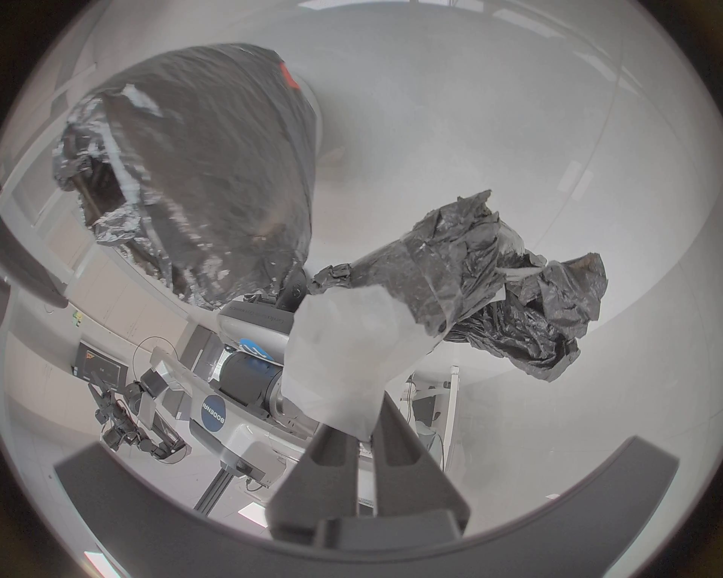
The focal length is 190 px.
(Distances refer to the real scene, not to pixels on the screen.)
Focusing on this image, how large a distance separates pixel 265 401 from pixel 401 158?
1.714 feet

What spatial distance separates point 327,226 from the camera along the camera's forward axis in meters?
0.391

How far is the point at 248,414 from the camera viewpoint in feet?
0.986

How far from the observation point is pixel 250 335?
0.405 m

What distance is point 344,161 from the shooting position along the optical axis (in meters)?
0.268

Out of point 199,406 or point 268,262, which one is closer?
point 268,262

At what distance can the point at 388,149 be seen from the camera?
0.237m

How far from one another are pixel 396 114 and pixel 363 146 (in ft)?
0.217

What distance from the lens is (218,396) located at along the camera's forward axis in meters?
0.324

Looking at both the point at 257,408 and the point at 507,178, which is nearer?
the point at 507,178

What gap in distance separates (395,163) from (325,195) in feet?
0.458

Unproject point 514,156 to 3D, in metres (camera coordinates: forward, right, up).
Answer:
(0.187, 0.206, 0.178)

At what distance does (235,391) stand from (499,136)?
666mm

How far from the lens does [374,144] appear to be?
23.6 cm

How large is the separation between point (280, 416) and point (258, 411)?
0.064 m

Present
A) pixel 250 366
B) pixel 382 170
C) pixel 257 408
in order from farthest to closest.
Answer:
pixel 250 366, pixel 257 408, pixel 382 170

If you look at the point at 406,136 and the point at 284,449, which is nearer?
the point at 406,136

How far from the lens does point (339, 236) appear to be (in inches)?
16.08

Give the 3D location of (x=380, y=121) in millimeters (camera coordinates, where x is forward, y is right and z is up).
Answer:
(206, 26, 220)

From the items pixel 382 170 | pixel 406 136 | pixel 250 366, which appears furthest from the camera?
pixel 250 366

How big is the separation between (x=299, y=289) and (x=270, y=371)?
227 millimetres

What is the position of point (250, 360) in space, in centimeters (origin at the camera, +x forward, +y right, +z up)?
(44.2, -28.4, -18.3)

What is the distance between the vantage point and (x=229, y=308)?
444 mm
